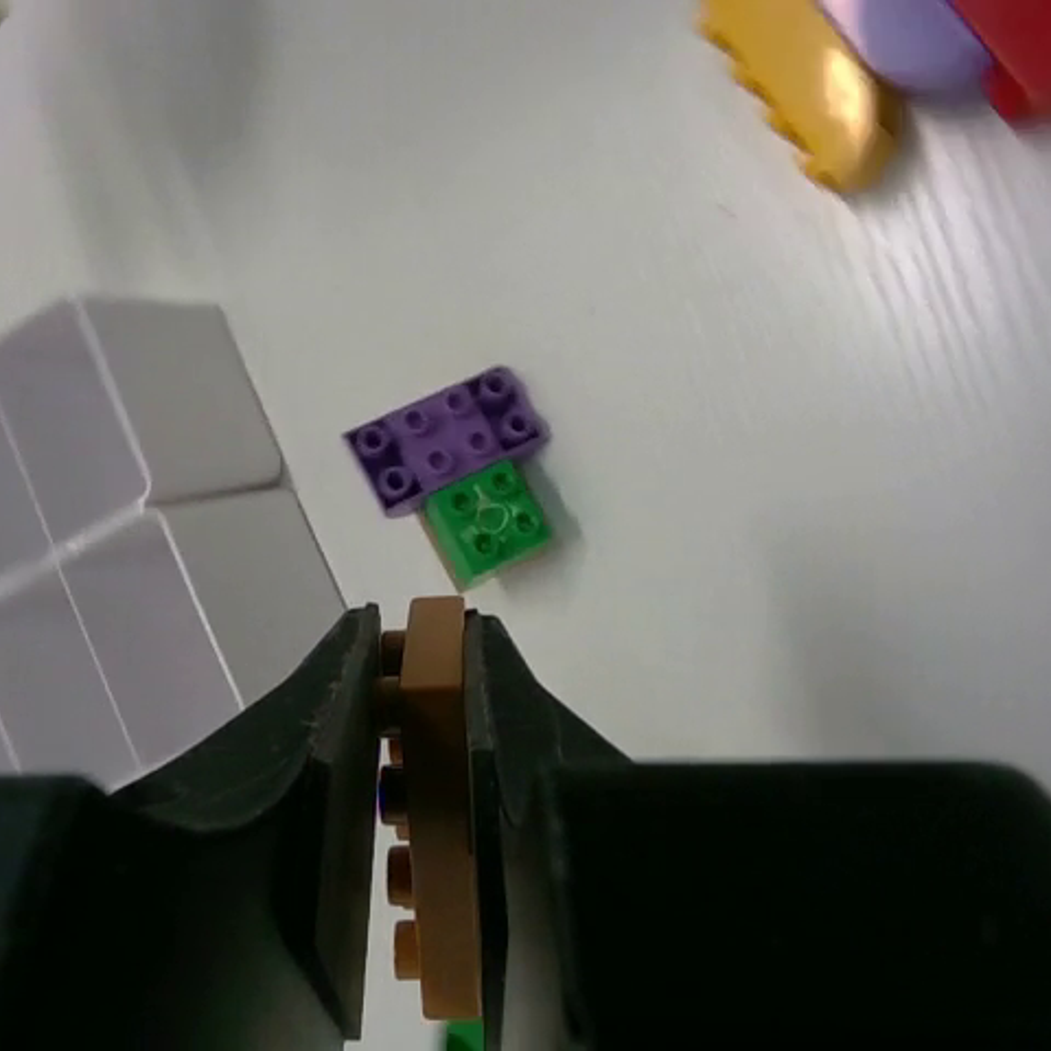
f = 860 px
Along the camera's viewing axis, the green brick @ (487, 524) is 28.5 cm out.
The estimated width of the green brick @ (487, 524) is 3.6 cm.
